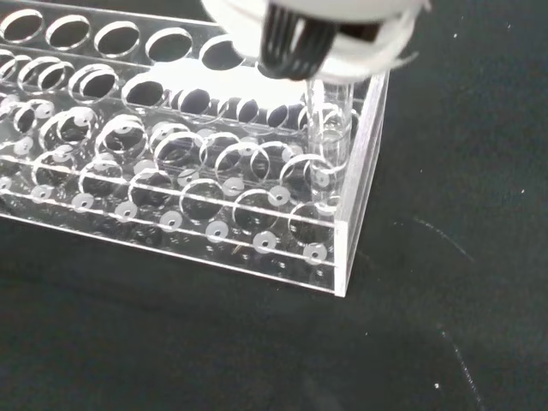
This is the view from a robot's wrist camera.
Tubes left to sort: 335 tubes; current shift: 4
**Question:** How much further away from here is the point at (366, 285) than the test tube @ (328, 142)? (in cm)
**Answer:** 4.1 centimetres

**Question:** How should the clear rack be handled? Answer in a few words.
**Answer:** Gently, keeping it level.

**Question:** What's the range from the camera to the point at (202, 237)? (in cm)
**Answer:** 24.8 centimetres

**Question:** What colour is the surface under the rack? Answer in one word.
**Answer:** Black

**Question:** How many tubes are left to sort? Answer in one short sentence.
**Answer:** There are 335 tubes left to sort.

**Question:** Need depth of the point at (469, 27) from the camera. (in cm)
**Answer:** 29.7 centimetres

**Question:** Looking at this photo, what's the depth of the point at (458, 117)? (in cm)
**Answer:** 26.9 centimetres

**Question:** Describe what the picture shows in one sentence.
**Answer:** A clear plastic rack with rows of round holes sits on a dark, scuffed surface, with part of a white and black device at the top of the view.

